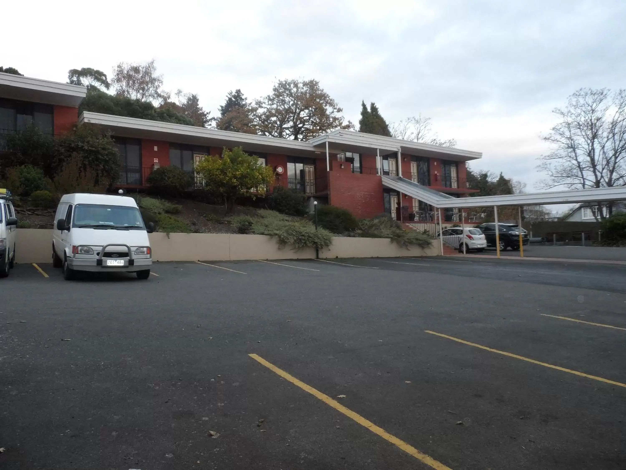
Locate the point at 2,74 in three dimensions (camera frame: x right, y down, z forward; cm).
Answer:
(-1324, -683, 2023)

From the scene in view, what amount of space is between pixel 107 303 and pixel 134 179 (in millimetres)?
18349

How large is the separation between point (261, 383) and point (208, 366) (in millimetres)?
780

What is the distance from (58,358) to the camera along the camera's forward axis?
520 cm

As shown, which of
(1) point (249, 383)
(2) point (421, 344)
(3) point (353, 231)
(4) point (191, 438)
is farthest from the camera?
(3) point (353, 231)

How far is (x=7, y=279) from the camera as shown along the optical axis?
1166cm

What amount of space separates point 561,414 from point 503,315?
454cm

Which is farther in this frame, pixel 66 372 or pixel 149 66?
pixel 149 66

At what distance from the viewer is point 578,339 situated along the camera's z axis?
6.82 metres

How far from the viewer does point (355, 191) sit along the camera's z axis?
3045 cm

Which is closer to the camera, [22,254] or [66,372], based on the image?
[66,372]

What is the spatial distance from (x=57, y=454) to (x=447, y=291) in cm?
962

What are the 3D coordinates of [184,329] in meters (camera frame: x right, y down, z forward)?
(-1.83, 1.35, 6.76)

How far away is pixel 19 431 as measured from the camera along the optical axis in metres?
3.53

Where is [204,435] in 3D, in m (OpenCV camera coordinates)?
(-0.82, 1.50, 3.56)

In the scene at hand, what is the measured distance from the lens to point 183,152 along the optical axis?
90.1 feet

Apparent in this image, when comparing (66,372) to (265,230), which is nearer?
(66,372)

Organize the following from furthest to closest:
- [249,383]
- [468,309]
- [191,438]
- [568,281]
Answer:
1. [568,281]
2. [468,309]
3. [249,383]
4. [191,438]

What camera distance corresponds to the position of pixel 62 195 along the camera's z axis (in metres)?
18.6

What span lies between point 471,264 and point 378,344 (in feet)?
50.2

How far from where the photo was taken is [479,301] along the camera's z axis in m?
9.98

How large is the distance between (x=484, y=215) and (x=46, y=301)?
3546 centimetres

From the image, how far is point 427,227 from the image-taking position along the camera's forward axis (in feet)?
99.5
